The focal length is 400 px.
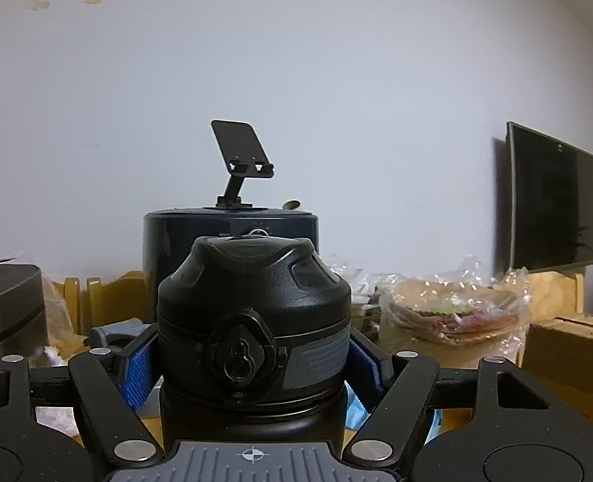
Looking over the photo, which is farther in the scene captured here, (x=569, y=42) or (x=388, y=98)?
(x=569, y=42)

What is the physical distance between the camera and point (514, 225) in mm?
1315

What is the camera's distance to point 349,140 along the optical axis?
108.9 cm

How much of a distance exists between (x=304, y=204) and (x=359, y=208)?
0.171 meters

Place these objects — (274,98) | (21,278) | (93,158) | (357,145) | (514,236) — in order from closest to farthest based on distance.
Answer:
(21,278) < (93,158) < (274,98) < (357,145) < (514,236)

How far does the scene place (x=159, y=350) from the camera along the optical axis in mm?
113

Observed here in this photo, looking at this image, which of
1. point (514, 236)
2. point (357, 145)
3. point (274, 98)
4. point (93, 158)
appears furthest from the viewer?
point (514, 236)

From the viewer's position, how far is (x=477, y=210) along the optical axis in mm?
1346

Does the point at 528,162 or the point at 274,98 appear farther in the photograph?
the point at 528,162

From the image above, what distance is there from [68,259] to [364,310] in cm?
64.3

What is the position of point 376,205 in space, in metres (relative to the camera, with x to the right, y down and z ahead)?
(0.233, -0.100, 1.142)

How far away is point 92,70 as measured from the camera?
0.785 meters

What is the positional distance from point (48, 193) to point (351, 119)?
2.658 feet

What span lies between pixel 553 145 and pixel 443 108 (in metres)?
0.633

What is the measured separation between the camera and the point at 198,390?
101 mm

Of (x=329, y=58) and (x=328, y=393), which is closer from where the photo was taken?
(x=328, y=393)

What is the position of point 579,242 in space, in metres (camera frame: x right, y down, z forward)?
(1.363, 0.007, 1.572)

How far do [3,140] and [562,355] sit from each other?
3.539 feet

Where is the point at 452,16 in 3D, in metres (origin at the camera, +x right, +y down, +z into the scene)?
(0.613, -0.834, 1.265)

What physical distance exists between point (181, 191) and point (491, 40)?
1375 millimetres

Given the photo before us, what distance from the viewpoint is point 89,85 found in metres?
0.785

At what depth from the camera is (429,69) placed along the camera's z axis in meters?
1.212

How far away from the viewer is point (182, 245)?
49.6 centimetres
